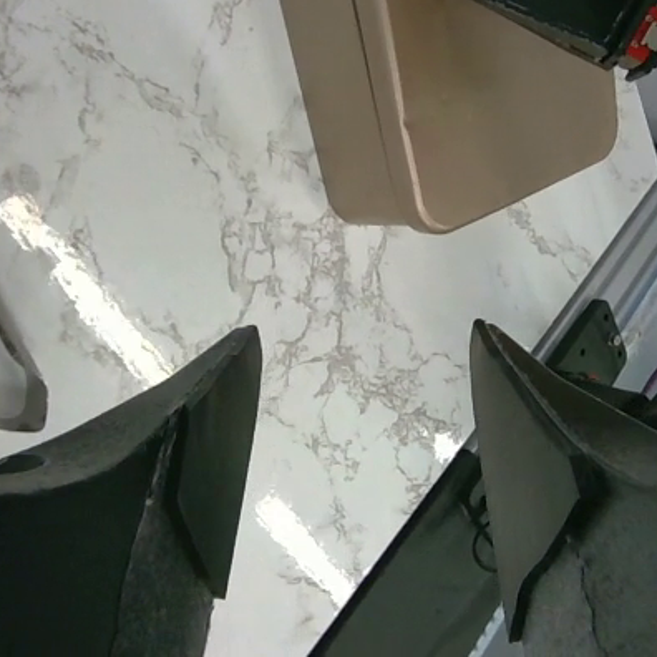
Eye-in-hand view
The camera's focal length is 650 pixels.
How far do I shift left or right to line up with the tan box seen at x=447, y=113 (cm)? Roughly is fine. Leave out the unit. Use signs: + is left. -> -4
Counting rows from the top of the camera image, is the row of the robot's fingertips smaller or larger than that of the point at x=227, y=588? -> smaller
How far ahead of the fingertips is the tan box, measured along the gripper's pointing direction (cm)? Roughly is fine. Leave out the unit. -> 16
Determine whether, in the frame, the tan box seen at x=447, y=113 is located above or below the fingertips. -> above
